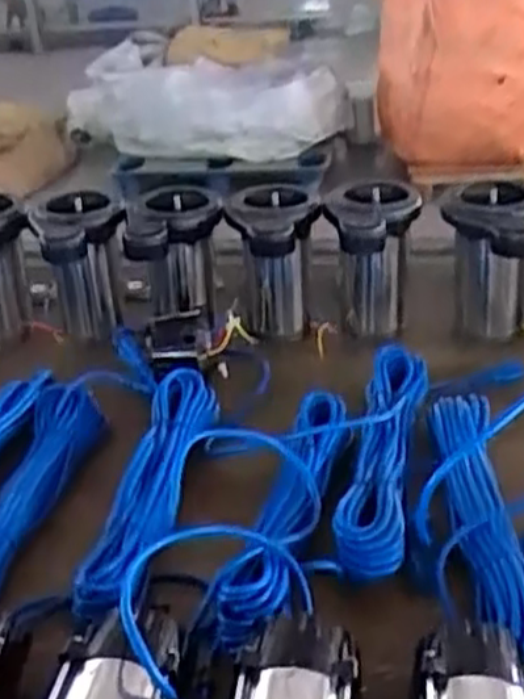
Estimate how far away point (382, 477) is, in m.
0.92
